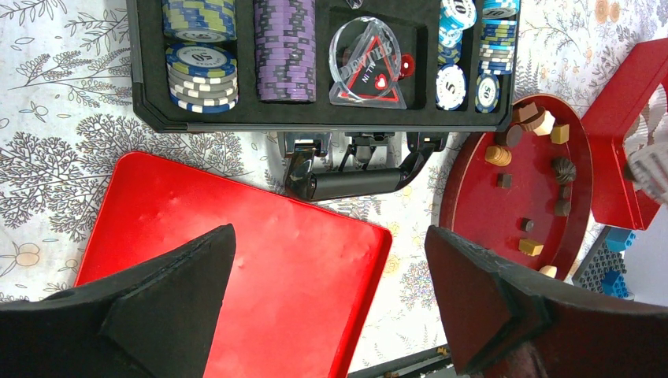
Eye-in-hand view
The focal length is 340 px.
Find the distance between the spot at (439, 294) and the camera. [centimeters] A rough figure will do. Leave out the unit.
13
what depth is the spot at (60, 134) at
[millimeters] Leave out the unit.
210
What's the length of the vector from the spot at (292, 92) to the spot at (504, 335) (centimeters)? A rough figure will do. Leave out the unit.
17
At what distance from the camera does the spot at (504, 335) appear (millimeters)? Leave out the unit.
83
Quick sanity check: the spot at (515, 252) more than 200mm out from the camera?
yes
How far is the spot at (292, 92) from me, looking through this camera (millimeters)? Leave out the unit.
210
